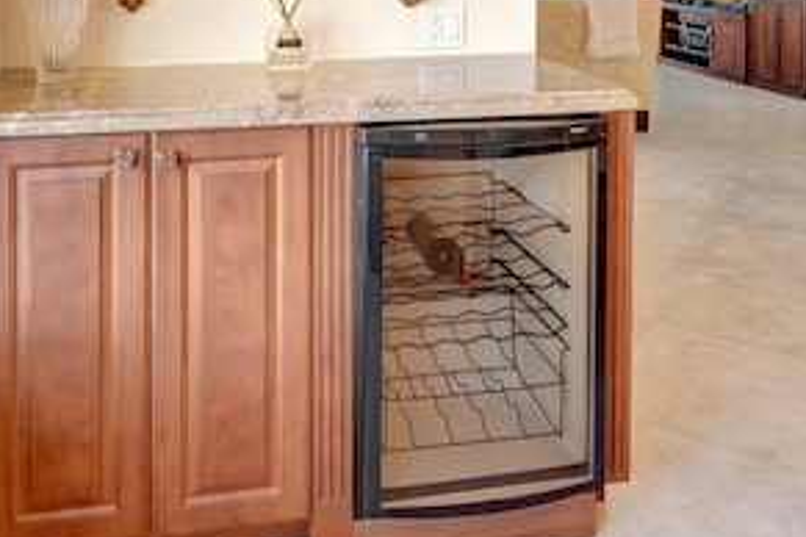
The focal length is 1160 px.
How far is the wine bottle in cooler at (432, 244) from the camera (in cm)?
228.5
